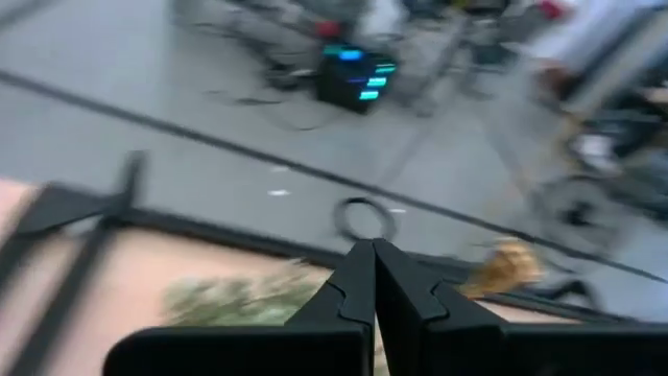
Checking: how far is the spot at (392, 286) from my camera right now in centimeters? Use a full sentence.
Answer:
The scene depth at the spot at (392, 286) is 8cm.
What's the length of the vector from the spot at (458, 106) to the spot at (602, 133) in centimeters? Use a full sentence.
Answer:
The spot at (458, 106) and the spot at (602, 133) sit about 158cm from each other.
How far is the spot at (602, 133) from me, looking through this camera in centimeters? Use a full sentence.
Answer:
From the viewpoint of this photo, the spot at (602, 133) is 363cm away.
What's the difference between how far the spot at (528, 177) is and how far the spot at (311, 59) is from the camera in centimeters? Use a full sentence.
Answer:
Along the viewing axis, the spot at (528, 177) lies beyond the spot at (311, 59) by 51cm.
